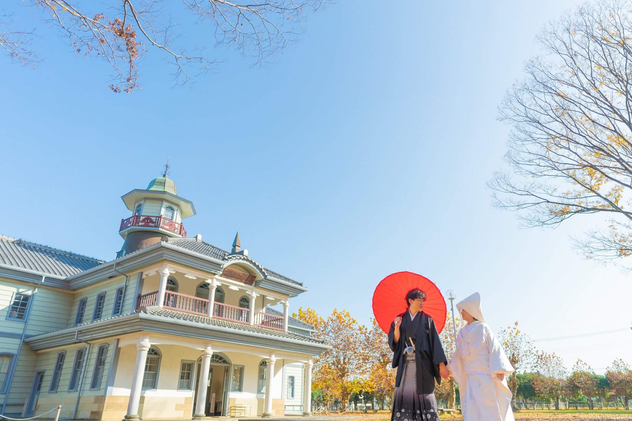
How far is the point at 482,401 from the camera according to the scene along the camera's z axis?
4.59 meters

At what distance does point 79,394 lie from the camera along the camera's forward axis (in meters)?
15.1

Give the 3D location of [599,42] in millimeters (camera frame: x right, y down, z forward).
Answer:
(7306, -4288, 9922)

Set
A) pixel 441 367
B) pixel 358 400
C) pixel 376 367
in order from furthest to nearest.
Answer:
pixel 358 400, pixel 376 367, pixel 441 367

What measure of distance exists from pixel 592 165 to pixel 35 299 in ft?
73.6

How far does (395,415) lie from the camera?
5039 millimetres

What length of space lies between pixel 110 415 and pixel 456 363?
1343 centimetres

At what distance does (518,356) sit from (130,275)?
23.6 meters

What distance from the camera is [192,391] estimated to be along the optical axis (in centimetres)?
1577

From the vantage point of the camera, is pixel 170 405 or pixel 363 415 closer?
pixel 170 405

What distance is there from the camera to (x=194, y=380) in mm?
16141

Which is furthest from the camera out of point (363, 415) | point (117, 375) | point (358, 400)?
point (358, 400)

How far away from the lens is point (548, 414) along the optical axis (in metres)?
20.5

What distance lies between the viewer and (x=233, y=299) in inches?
747

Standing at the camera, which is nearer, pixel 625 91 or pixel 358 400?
pixel 625 91

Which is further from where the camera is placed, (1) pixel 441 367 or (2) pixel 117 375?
(2) pixel 117 375

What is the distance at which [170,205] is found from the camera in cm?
2188

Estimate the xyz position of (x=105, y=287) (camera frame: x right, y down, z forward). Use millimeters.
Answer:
(-9434, 3513, 18213)

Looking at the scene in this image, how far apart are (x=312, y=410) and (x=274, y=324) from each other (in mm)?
14982

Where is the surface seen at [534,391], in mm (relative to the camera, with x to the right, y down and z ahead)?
(23777, 19675, 40607)

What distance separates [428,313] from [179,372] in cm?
1335

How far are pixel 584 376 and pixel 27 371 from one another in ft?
148

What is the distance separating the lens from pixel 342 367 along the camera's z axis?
29.4m
